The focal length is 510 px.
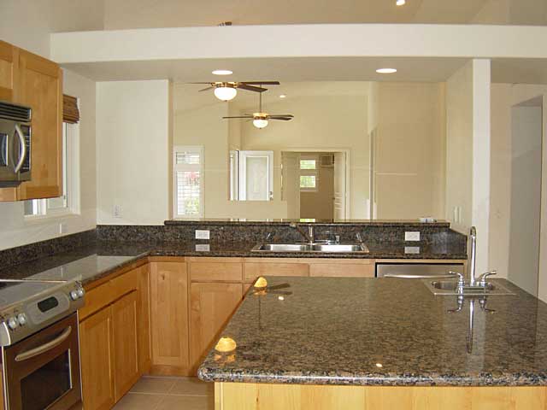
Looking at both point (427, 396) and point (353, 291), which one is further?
point (353, 291)

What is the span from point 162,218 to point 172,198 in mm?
183

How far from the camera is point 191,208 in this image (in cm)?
948

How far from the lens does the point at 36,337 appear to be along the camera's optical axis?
81.8 inches

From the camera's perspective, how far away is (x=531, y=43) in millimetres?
3320

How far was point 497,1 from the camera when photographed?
4738 millimetres

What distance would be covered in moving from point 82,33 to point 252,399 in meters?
2.93

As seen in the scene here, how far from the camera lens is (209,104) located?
9172 millimetres

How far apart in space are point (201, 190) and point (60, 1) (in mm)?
5898

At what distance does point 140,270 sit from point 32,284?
1.09m

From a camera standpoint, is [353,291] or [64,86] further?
[64,86]

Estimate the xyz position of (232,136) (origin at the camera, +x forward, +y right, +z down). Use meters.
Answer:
(9.70, -0.77, -1.31)

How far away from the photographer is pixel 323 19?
5340mm

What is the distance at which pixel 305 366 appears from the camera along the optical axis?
54.5 inches

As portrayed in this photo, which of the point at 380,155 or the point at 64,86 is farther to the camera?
the point at 380,155

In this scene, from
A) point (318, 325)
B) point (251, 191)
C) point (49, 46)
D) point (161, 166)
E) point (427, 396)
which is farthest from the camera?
point (251, 191)

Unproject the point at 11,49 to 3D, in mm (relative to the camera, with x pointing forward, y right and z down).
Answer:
(2512, -1287, -762)

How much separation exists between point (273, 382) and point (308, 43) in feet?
8.32

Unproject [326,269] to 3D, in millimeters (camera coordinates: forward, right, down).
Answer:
(3539, 370, 447)

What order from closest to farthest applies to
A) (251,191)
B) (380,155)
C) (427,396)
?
(427,396) < (380,155) < (251,191)

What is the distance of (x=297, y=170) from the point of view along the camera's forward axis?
11.4 metres

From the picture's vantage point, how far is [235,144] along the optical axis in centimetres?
995

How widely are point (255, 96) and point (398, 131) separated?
11.6ft
